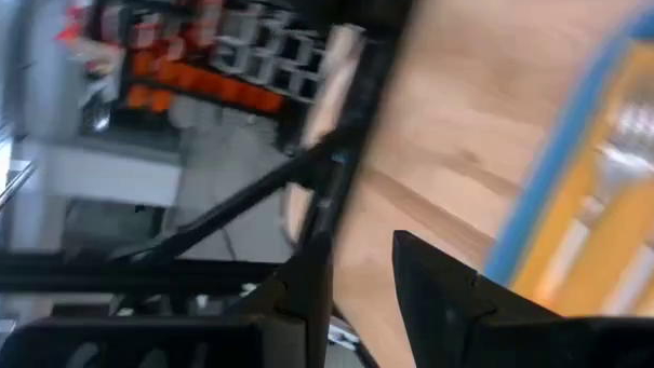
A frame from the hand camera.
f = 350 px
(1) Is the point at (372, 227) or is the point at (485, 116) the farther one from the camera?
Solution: point at (372, 227)
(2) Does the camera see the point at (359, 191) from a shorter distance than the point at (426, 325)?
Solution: no
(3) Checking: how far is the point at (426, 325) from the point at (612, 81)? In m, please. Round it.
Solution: 0.21
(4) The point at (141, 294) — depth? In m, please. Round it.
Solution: 0.38
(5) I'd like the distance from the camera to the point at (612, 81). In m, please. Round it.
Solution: 0.20
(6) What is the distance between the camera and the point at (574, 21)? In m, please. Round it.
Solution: 0.25
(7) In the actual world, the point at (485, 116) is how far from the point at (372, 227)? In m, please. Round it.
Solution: 0.18
